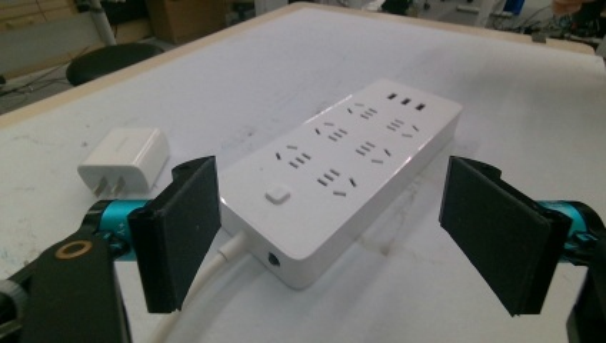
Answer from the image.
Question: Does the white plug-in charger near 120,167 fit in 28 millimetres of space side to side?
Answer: no

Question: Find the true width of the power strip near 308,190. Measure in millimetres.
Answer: 89 millimetres

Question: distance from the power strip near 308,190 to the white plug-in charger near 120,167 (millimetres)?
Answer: 133 millimetres

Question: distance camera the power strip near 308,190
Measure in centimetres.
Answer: 19 centimetres

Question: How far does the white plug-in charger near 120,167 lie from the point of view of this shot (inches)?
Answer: 8 inches

